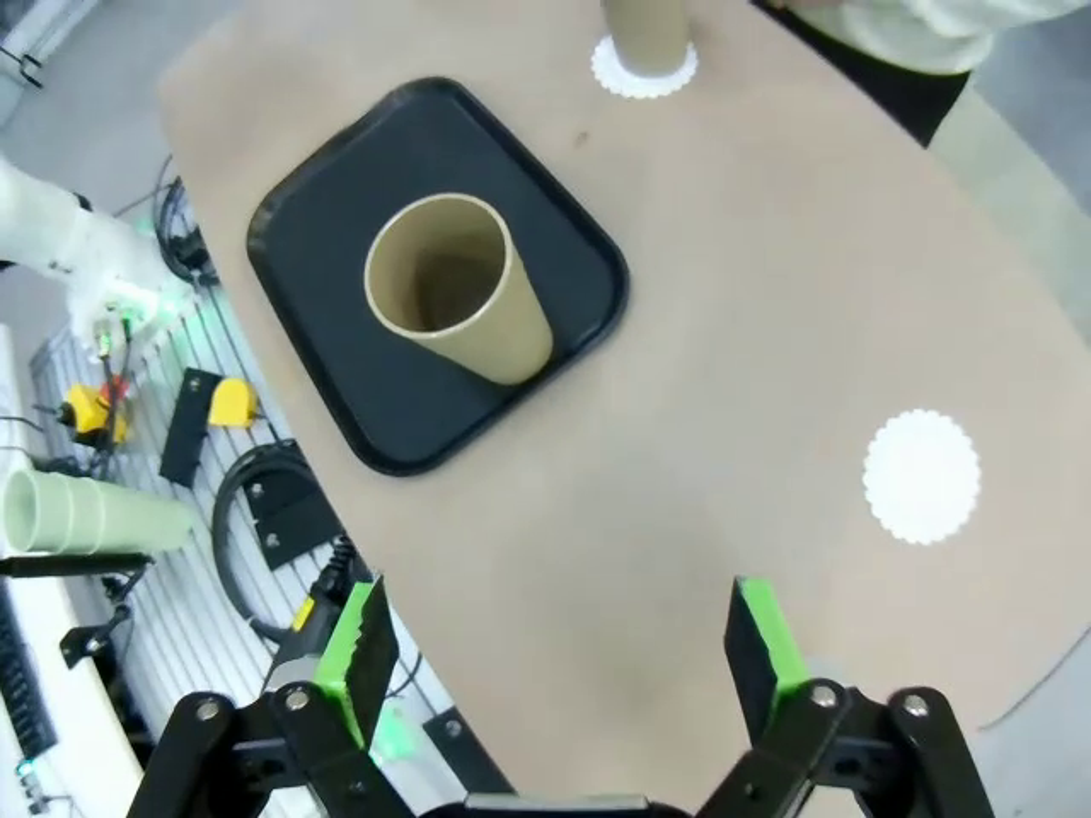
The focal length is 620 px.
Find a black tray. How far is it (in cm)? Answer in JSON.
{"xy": [406, 408], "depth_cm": 48.7}
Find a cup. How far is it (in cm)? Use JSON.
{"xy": [650, 29], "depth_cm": 42.6}
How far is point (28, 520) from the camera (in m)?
0.454
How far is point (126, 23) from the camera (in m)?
2.149
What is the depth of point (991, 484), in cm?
38.4
